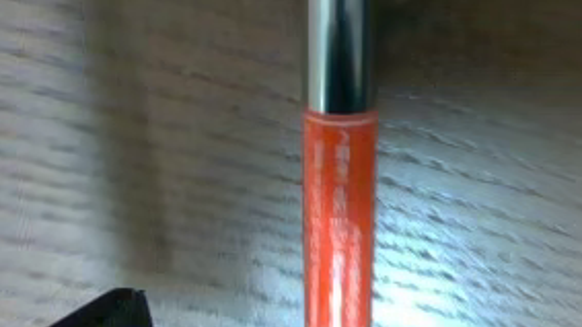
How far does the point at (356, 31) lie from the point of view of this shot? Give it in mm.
78
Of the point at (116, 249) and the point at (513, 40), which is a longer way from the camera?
point at (116, 249)
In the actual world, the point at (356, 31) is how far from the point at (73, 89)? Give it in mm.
44
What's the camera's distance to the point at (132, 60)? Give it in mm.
97
